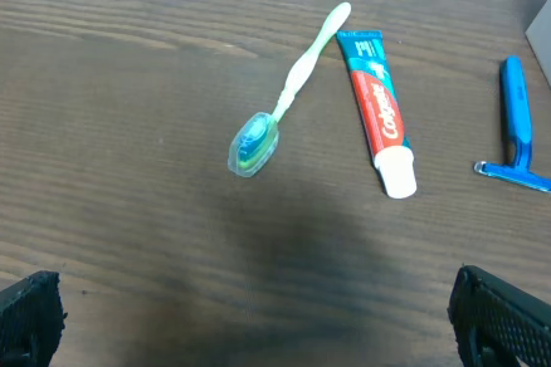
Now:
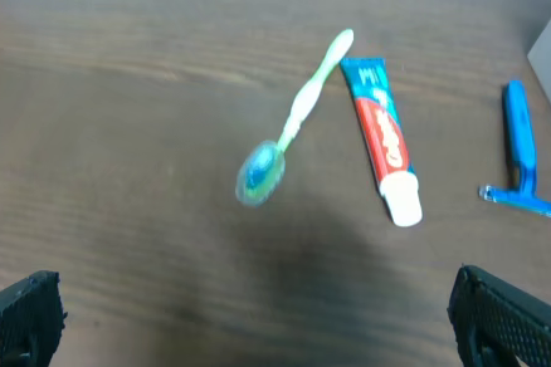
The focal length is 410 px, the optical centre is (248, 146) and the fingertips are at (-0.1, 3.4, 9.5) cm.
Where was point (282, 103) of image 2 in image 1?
[276, 74]
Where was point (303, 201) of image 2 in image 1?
[296, 173]
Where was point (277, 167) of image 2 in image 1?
[270, 139]
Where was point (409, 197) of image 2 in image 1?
[404, 171]
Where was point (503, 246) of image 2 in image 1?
[496, 220]
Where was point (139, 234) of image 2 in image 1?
[127, 203]
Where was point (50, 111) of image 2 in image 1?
[37, 78]
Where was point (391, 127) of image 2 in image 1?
[388, 101]
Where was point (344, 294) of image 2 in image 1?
[335, 266]
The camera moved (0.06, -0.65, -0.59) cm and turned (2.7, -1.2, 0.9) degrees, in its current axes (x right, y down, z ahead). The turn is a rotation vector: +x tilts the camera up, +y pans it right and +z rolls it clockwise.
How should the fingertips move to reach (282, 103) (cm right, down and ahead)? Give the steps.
In image 1: (276, 74)
Lens distortion: small
Without the rotation = (276, 74) rotated by (-2.7, 1.2, -0.9) degrees = (283, 93)
Parallax in y = 93 − 103 = -10 px
Pixels from centre = 93 − 146 = -53 px
Depth = (focal length × move down − pixels from centre × move ahead) / parallax = (410 × (-0.65) − (-53) × (-0.59)) / (-10) = (-266.5 − 31.27) / (-10) = -297.77 / (-10) = 29.8 cm
Right of the camera = (x − centre x) × depth / focal length = (282 − 248) × 29.8 / 410 = 2.5 cm
Down from the camera = (y − centre y) × depth / focal length = (103 − 146) × 29.8 / 410 = -3.1 cm
From the fingertips = (right, down, depth) − fingertips = (2.5, -3.1, 29.8) − (-0.1, 3.4, 9.5) = (2.6, -6.5, 20.3) cm
Between the fingers? no
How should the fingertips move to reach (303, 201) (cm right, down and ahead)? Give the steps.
In image 1: (296, 173)
Lens distortion: small
Without the rotation = (296, 173) rotated by (-2.7, 1.2, -0.9) degrees = (306, 192)
Parallax in y = 192 − 201 = -9 px, too small to triangulate
Estimated depth ≈ 24.7 cm
Right of the camera = (x − centre x) × depth / focal length = (303 − 248) × 24.7 / 410 = 3.3 cm
Down from the camera = (y − centre y) × depth / focal length = (201 − 146) × 24.7 / 410 = 3.3 cm
From the fingertips = (right, down, depth) − fingertips = (3.3, 3.3, 24.7) − (-0.1, 3.4, 9.5) = (3.4, -0.1, 15.2) cm
Between the fingers? no
